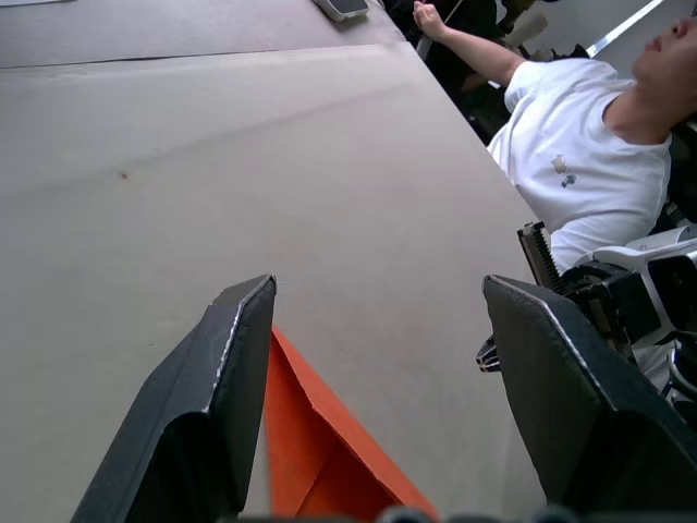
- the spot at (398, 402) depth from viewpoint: 24.1 centimetres.
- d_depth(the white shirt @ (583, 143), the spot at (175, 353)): 75.3 centimetres.
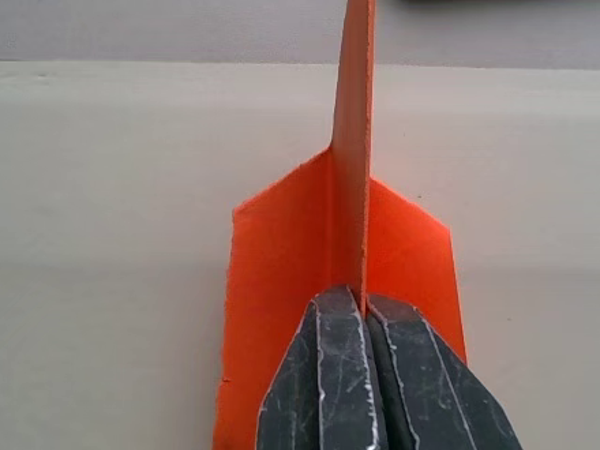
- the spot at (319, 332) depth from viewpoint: 7.3 centimetres.
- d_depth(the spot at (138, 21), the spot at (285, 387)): 8.4 centimetres.
